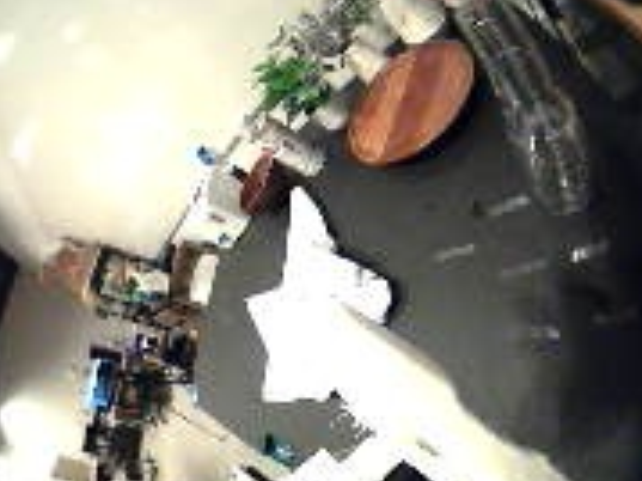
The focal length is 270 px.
What's the length of the vector from the surface at <475, 328> to the surface at <367, 16>?
Options: 172.3 cm | 51.4 cm | 77.0 cm | 115.1 cm
=> 51.4 cm
What's the length of the vector from the surface at <367, 209> to the surface at <59, 321>?
Options: 2323.1 cm | 1255.4 cm | 678.4 cm
=> 678.4 cm
What's the length of the vector from the surface at <191, 450> to the surface at <130, 134>?
Options: 316.0 cm | 161.7 cm | 1206.0 cm | 617.3 cm
=> 316.0 cm
How much distance separates the camera from the surface at <367, 209>?
Options: 406.7 cm | 47.1 cm | 198.2 cm | 96.6 cm
=> 47.1 cm
which of the surface at <367, 16> and the surface at <130, 134> does the camera see from farther away
Options: the surface at <367, 16> | the surface at <130, 134>
=> the surface at <130, 134>
If I'm looking through this camera, how far away is the surface at <475, 328>?
Options: 26.4 cm | 38.6 cm
=> 26.4 cm
Can you tell how far the surface at <482, 199> is from the camera?
Options: 30.8 cm | 50.2 cm
=> 30.8 cm
does the surface at <59, 321> sit further than 200 cm away from the lens
Options: No | Yes
=> Yes
